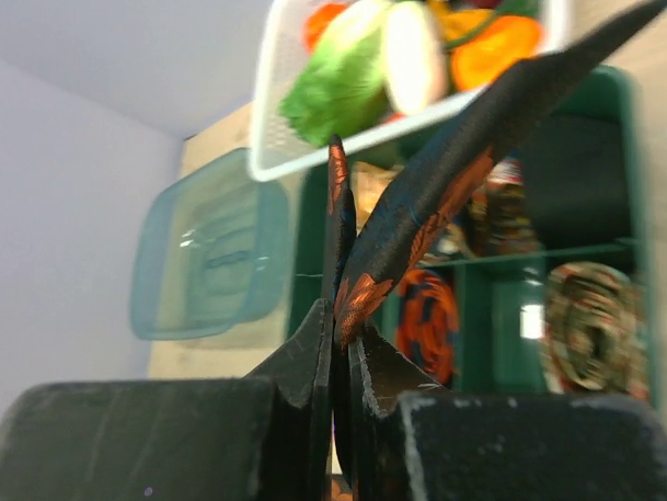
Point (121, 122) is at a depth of 33.8 in.
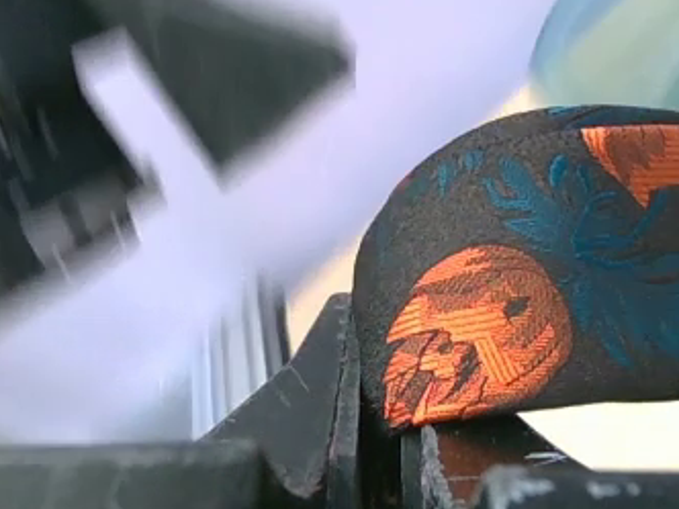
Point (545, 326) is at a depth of 3.5 in.
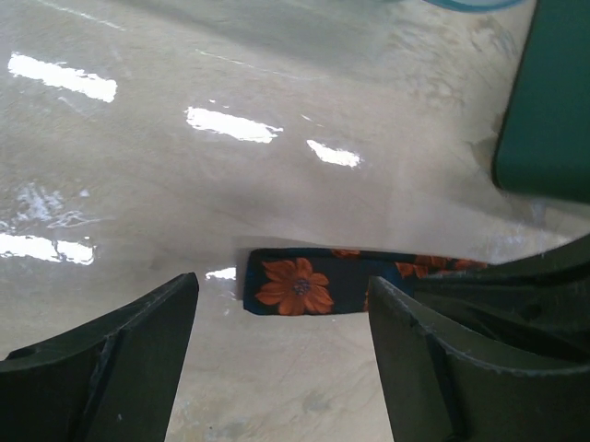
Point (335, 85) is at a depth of 8.2 in.
